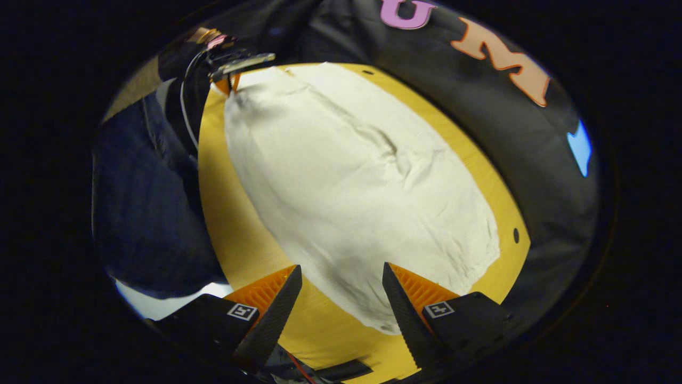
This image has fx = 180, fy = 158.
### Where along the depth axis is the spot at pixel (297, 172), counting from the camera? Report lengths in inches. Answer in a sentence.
In this image, the depth of the spot at pixel (297, 172) is roughly 9.8 in.

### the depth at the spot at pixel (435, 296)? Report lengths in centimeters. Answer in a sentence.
From the lens, the spot at pixel (435, 296) is about 8.0 cm away.

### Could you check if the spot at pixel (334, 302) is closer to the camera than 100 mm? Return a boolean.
False

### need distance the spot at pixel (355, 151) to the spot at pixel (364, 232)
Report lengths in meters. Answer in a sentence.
distance from the spot at pixel (355, 151) to the spot at pixel (364, 232) is roughly 0.154 m

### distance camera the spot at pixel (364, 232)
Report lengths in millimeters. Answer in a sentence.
The depth of the spot at pixel (364, 232) is 217 mm.

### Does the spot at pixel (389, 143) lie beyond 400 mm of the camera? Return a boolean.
False

